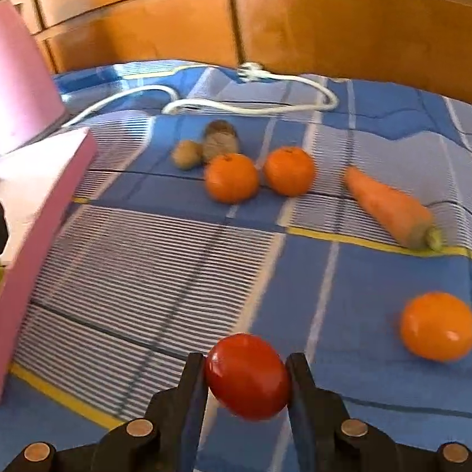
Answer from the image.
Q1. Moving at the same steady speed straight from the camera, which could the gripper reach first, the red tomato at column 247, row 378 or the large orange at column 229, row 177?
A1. the red tomato

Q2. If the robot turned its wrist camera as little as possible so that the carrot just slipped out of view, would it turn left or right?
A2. left

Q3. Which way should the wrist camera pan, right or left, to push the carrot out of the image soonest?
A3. left

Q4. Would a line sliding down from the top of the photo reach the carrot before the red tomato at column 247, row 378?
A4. yes

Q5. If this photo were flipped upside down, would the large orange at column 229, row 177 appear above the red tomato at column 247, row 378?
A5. no

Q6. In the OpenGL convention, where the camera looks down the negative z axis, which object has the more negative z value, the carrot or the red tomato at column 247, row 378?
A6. the carrot

